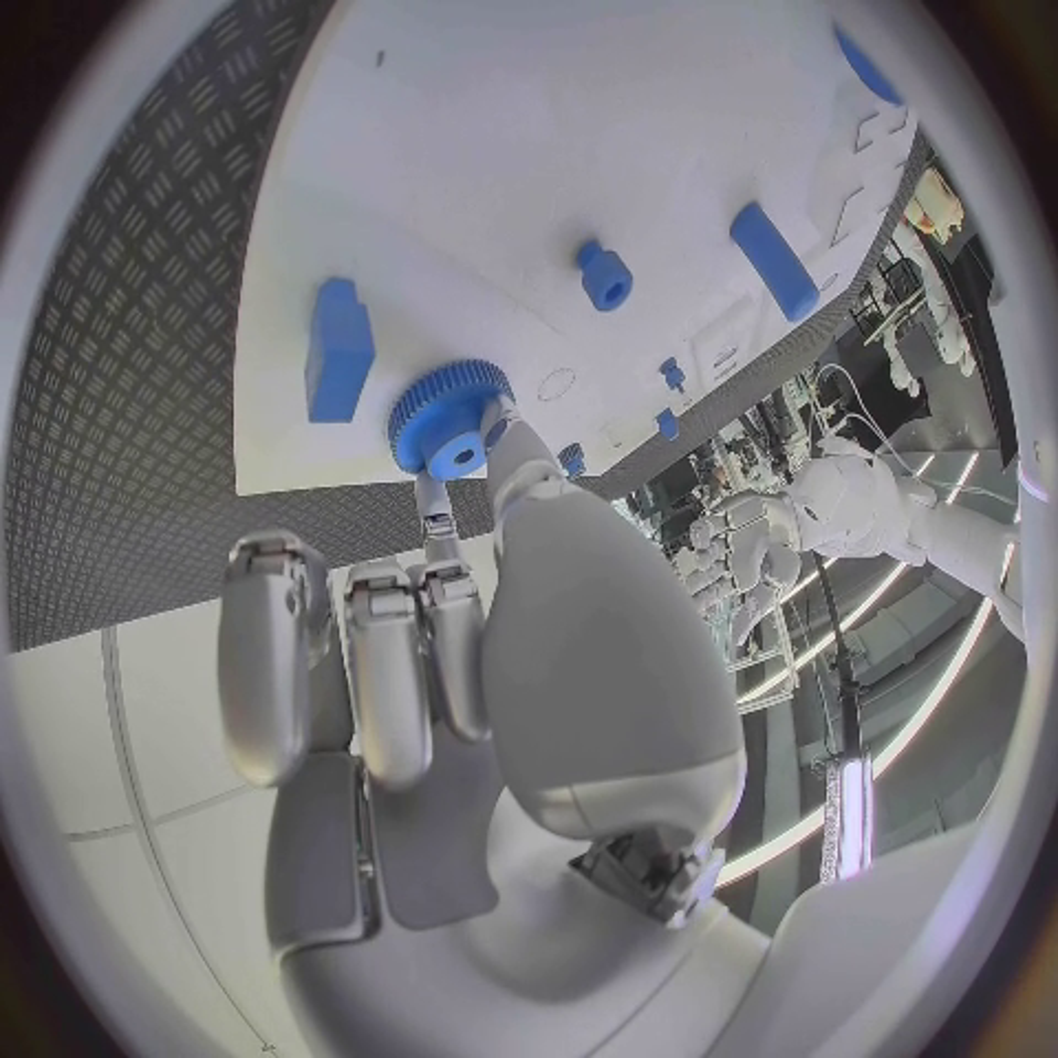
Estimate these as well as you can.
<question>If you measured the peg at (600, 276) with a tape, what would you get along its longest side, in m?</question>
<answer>The maximum extent of the peg at (600, 276) is roughly 0.019 m.</answer>
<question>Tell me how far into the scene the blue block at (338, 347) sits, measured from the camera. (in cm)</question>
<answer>The blue block at (338, 347) lies at roughly 5.3 cm from the camera.</answer>
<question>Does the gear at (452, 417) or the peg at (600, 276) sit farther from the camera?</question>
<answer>Comparing the gear at (452, 417) with the peg at (600, 276), the object at greater depth is the gear.</answer>
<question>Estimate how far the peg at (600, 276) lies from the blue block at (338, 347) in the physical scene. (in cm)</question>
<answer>The 3D distance between the blue block at (338, 347) and the peg at (600, 276) comes to 6.8 cm.</answer>
